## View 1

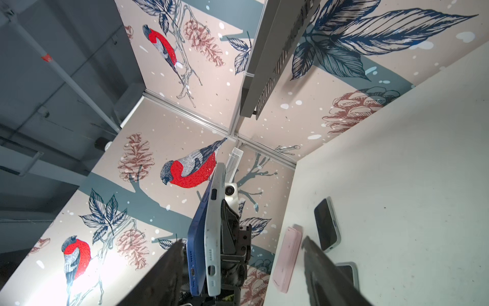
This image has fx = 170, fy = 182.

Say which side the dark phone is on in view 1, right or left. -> right
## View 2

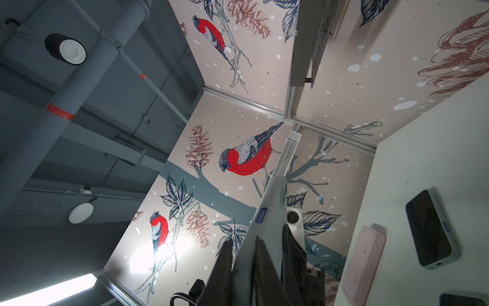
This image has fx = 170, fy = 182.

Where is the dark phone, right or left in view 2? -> right
